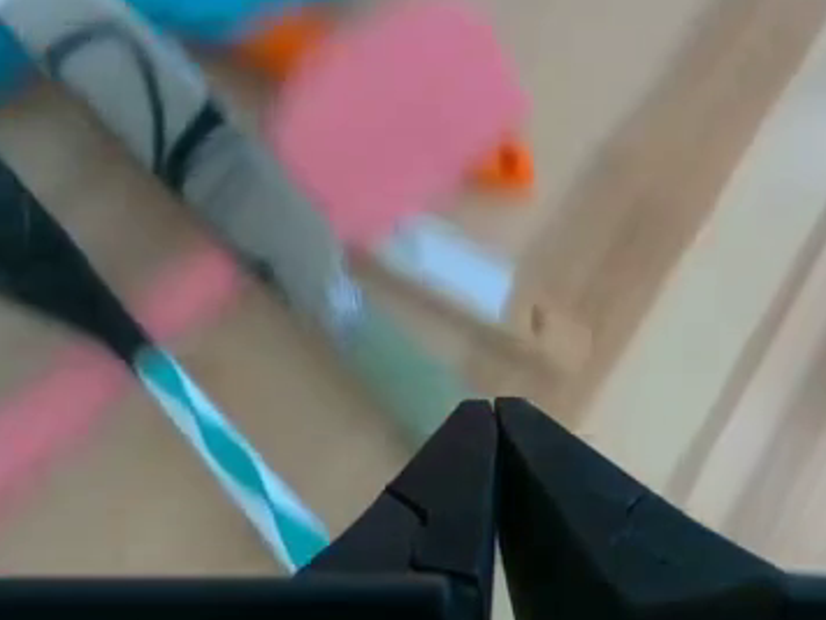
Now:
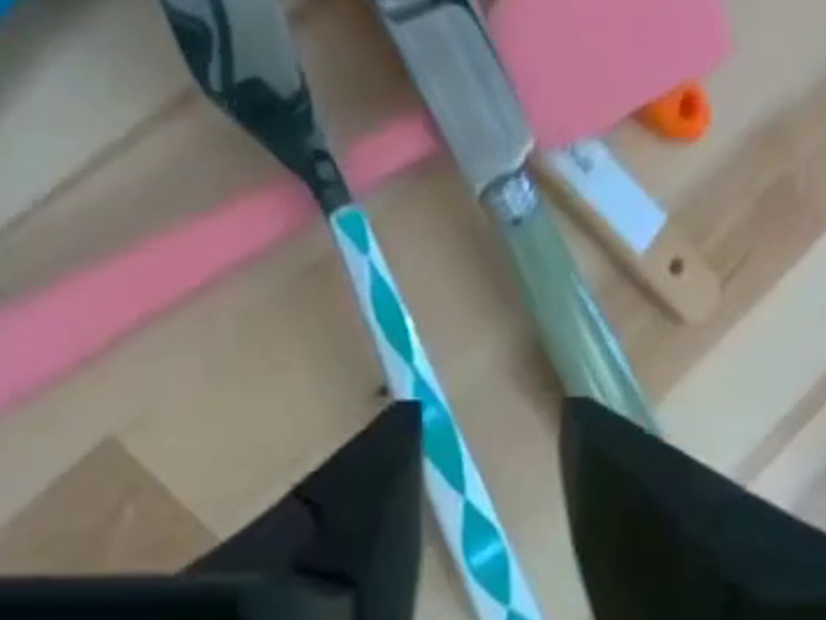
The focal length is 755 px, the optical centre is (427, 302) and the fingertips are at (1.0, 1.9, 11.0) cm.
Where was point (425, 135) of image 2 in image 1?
[228, 268]
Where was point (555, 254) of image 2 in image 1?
[394, 348]
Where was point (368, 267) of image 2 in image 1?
[195, 416]
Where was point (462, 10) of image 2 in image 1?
[241, 140]
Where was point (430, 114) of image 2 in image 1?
[224, 245]
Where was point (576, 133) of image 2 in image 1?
[393, 216]
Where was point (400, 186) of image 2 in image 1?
[210, 325]
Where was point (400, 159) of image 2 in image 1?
[204, 298]
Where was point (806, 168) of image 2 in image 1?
[655, 183]
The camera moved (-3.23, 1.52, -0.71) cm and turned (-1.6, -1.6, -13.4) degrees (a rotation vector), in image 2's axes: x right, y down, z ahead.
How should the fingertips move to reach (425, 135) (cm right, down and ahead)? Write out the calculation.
Match in image 1: (228, 268)
Lens distortion: small
With the camera's turn undone = (228, 268) rotated by (1.6, 1.6, 13.4) degrees = (265, 205)
Shift in x = 265 - 425 = -160 px
Pixels from centre = 265 - 427 = -162 px
Depth = (focal length × move right - pixels from centre × move ahead) / shift = (755 × (-3.23) - (-162) × (-0.71)) / (-160) = (-2438.65 - 115.02) / (-160) = -2553.67 / (-160) = 16.0 cm
Right of the camera = (x - centre x) × depth / focal length = (425 - 427) × 16.0 / 755 = 0.0 cm
Down from the camera = (y - centre y) × depth / focal length = (135 - 302) × 16.0 / 755 = -3.5 cm
Offset = (right, down, depth) - fingertips = (0.0, -3.5, 16.0) - (1.0, 1.9, 11.0) = (-1.0, -5.4, 5.0) cm
Between the fingers? no
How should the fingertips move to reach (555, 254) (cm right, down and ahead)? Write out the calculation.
Match in image 1: (394, 348)
Lens distortion: small
With the camera's turn undone = (394, 348) rotated by (1.6, 1.6, 13.4) degrees = (408, 321)
Shift in x = 408 - 555 = -147 px
Pixels from centre = 408 - 427 = -19 px
Depth = (focal length × move right - pixels from centre × move ahead) / shift = (755 × (-3.23) - (-19) × (-0.71)) / (-147) = (-2438.65 - 13.49) / (-147) = -2452.14 / (-147) = 16.7 cm
Right of the camera = (x - centre x) × depth / focal length = (555 - 427) × 16.7 / 755 = 2.8 cm
Down from the camera = (y - centre y) × depth / focal length = (254 - 302) × 16.7 / 755 = -1.1 cm
Offset = (right, down, depth) - fingertips = (2.8, -1.1, 16.7) - (1.0, 1.9, 11.0) = (1.8, -3.0, 5.7) cm
Between the fingers? no
